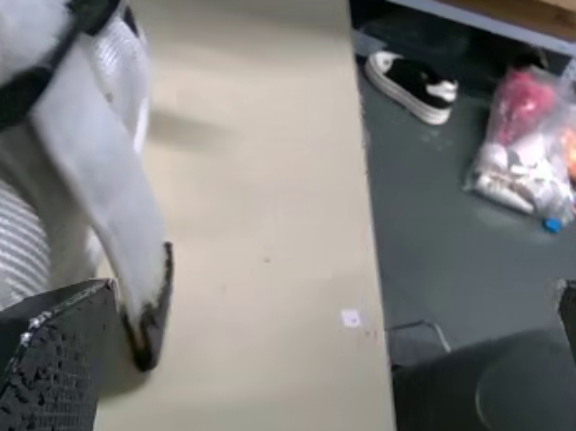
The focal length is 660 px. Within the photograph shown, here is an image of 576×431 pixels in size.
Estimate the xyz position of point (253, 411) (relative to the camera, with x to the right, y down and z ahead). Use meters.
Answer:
(-0.007, 0.042, 0.137)

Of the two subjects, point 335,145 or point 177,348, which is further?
point 335,145

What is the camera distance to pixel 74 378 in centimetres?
8.3

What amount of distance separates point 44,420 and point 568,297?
0.267ft

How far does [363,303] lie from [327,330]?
1.5 cm

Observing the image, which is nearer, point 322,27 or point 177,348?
point 177,348

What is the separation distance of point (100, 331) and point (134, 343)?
3.7cm

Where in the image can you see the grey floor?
[441, 227]

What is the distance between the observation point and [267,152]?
20.7cm

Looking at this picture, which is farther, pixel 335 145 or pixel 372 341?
pixel 335 145

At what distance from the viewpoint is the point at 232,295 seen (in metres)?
0.161

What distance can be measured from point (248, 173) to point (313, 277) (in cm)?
4.3

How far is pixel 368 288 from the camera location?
172 millimetres

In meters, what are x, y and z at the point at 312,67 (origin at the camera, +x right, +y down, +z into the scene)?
(0.009, -0.055, 0.248)

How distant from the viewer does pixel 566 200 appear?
52.98 inches

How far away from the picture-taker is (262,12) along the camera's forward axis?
271 mm

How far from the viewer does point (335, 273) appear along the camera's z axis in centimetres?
17.3

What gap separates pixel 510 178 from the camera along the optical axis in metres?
1.374
